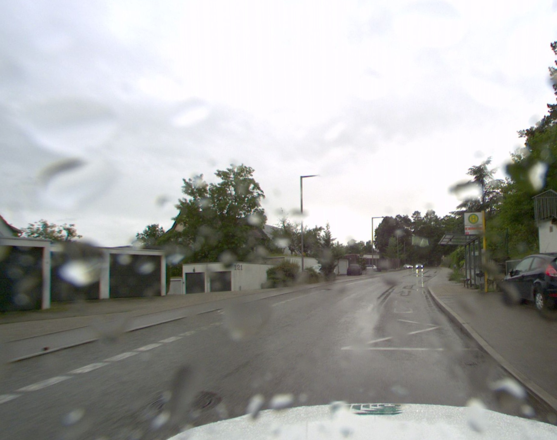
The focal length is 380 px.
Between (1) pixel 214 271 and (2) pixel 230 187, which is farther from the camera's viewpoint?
(2) pixel 230 187

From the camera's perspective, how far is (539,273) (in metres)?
7.87

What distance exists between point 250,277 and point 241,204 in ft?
32.1

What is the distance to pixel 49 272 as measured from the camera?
1606cm

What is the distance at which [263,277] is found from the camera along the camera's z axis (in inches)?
1337

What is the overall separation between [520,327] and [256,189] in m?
35.4

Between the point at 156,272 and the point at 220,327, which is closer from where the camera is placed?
the point at 220,327

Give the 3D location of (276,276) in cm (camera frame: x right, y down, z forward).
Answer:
(7, 397, 2694)

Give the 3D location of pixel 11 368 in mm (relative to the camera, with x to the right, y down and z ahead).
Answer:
(-3749, 2173, 6307)

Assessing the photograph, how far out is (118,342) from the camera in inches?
312

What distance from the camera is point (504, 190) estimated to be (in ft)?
54.5

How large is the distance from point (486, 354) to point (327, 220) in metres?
30.1

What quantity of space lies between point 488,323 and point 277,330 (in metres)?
4.70

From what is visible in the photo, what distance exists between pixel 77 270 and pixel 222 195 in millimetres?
24216

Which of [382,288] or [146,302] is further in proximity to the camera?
[382,288]

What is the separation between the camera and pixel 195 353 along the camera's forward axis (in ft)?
21.8

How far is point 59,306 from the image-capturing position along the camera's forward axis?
16.5 metres

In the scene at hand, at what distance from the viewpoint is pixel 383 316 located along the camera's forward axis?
401 inches

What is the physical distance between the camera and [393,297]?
608 inches

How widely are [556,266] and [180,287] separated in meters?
31.7

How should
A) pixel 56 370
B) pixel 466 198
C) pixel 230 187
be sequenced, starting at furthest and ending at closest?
pixel 466 198 → pixel 230 187 → pixel 56 370

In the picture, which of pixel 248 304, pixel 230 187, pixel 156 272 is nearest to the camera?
pixel 248 304

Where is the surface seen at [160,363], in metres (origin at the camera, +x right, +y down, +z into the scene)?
(-1.75, 2.20, 6.17)
